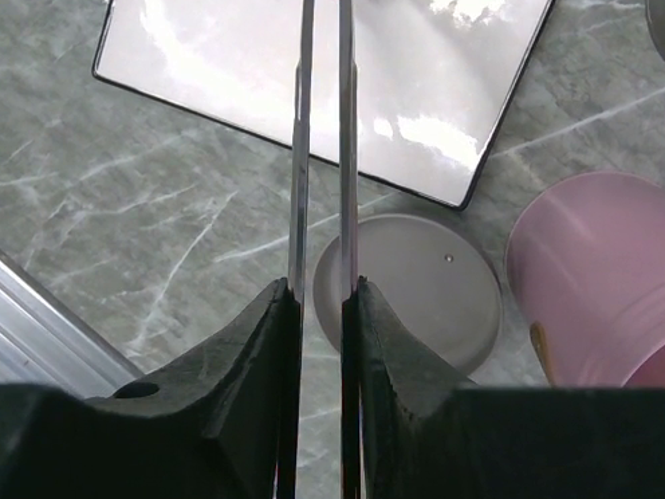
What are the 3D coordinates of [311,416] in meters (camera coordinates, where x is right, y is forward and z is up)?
(-0.014, 0.373, -0.116)

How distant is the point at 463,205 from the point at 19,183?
0.277 metres

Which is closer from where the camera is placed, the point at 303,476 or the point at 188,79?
the point at 188,79

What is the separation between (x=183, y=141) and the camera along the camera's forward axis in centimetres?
31.5

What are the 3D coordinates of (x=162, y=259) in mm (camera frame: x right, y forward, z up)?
(-110, 344, -6)

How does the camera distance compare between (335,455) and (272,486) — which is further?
(335,455)

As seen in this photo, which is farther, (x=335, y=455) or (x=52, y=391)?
(x=335, y=455)

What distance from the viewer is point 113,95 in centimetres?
31.0

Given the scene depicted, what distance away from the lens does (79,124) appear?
0.319 metres

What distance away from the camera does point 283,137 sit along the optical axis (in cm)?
29.0

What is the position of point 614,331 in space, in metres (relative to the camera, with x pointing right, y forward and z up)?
(0.096, 0.177, -0.028)

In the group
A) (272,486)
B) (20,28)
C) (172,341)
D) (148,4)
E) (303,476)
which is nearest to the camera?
(272,486)

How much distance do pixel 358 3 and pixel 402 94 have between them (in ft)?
0.169

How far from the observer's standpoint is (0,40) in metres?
0.306

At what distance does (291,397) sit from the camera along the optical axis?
114mm

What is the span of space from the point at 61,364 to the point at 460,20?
13.69 inches

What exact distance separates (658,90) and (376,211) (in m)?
0.166

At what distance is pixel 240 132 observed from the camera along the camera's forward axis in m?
0.309

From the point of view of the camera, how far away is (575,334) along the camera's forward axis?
0.202 metres

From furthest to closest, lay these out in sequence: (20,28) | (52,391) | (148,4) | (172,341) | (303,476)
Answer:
(303,476) > (172,341) > (20,28) > (148,4) > (52,391)

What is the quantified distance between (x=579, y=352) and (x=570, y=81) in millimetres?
156

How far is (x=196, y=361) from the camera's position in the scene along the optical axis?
0.090 metres

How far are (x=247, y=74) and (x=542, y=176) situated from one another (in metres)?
0.175
